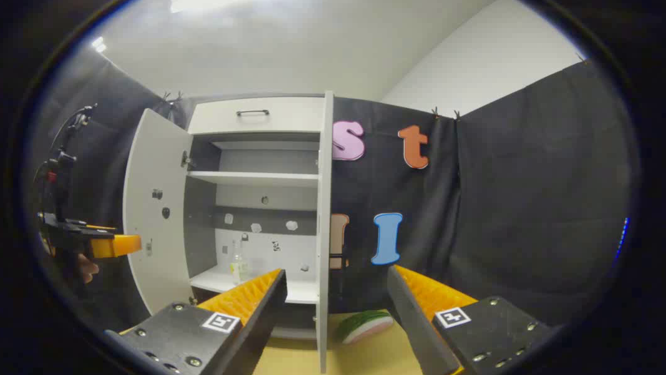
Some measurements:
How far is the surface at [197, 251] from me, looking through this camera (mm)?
Roughly 618 millimeters.
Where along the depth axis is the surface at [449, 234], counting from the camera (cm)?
Roughly 98 centimeters.
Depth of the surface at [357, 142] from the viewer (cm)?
Roughly 100 centimeters.
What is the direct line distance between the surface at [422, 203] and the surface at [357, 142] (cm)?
Roughly 51 centimeters.
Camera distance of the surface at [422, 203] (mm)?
Roughly 1018 millimeters.
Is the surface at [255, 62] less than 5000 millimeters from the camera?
Yes.
